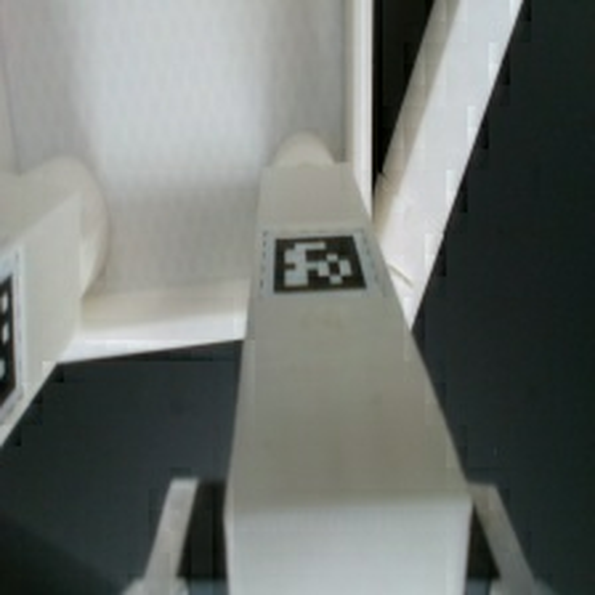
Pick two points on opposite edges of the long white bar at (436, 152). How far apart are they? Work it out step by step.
True size ≈ 2.8 cm
Endpoints: (393, 138), (466, 162)
Apparent size = sqrt((466 - 393)^2 + (162 - 138)^2) = 77 px
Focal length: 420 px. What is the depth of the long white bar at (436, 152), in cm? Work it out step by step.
Depth = focal length * true size / apparent size = 420 * 2.8 / 77 = 15.3 cm
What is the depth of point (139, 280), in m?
0.187
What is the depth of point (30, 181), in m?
0.155
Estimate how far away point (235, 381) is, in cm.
20.1
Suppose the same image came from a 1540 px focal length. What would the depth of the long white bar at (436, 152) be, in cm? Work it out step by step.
Depth = focal length * true size / apparent size = 1540 * 2.8 / 77 = 56.0 cm
